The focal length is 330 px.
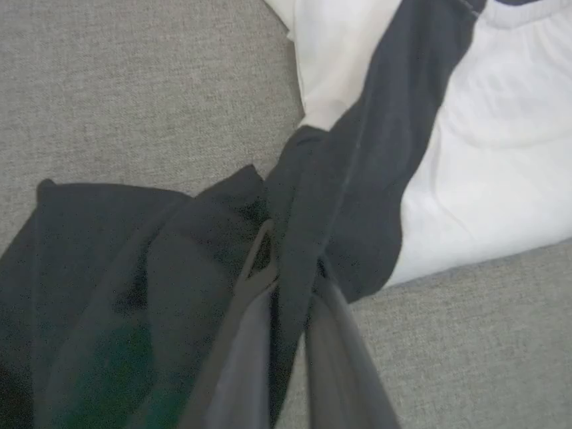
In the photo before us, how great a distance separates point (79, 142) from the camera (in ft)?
0.453

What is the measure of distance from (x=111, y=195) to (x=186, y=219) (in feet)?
0.113

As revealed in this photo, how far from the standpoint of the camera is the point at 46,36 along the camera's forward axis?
0.144 meters

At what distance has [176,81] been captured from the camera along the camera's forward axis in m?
0.148

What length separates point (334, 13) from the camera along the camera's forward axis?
154 millimetres

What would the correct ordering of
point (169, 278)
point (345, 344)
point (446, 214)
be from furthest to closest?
point (446, 214), point (169, 278), point (345, 344)

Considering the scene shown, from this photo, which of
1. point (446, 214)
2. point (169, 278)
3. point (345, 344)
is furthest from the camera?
point (446, 214)

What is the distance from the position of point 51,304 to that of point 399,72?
17.7 cm

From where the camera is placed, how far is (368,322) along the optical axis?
0.142 metres

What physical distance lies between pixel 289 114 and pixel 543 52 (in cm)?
13.7

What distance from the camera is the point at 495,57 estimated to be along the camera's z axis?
16.2cm

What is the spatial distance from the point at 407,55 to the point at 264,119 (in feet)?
0.237

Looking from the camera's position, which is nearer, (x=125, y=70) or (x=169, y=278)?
(x=169, y=278)

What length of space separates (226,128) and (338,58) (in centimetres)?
6.3

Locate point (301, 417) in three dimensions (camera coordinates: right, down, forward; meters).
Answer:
(0.006, 0.084, 0.137)

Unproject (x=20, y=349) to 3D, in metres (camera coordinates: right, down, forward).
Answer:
(-0.105, 0.054, 0.124)

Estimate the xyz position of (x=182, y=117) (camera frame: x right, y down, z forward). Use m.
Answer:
(-0.047, -0.044, 0.146)

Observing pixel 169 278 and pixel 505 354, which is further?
pixel 505 354

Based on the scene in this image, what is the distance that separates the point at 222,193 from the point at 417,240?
0.086 m

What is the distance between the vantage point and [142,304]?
0.126m

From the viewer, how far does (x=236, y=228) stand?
0.136m

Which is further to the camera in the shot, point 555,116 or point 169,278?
point 555,116

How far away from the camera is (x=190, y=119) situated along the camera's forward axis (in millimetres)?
146
